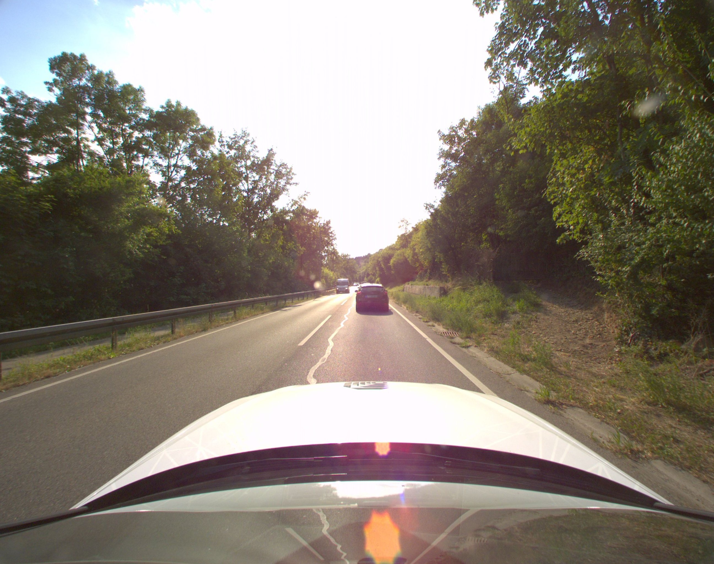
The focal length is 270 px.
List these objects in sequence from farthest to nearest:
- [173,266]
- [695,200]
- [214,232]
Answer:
[214,232]
[173,266]
[695,200]

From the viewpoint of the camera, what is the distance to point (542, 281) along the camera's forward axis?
11.9 meters

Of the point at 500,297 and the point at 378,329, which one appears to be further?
the point at 500,297

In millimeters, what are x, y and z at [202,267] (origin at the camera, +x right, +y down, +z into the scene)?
(-9390, -746, 15712)

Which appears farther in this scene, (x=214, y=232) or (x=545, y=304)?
(x=214, y=232)

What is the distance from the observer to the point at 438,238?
2015 centimetres

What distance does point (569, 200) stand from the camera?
24.4 ft

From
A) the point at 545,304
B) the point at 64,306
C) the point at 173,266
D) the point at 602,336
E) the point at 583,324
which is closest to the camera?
the point at 602,336

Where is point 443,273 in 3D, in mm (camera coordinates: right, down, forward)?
(6074, -542, 19913)

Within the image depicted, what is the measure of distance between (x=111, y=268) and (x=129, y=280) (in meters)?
0.92

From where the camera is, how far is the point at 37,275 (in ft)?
26.9

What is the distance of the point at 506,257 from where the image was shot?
12918 millimetres

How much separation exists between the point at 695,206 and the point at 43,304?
568 inches

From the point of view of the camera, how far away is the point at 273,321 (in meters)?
10.9

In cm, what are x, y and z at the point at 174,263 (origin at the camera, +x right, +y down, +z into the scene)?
(-1097, -95, 1560)

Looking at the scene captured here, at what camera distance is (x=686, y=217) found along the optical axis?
10.7 feet

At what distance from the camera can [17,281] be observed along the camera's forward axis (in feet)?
24.8

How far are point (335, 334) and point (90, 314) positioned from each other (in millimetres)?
8975

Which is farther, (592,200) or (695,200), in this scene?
(592,200)

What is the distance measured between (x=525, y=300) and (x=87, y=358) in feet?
39.8

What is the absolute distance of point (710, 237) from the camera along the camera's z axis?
3.24 meters

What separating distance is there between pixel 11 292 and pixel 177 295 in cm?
681

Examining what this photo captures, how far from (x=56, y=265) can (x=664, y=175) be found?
1439cm
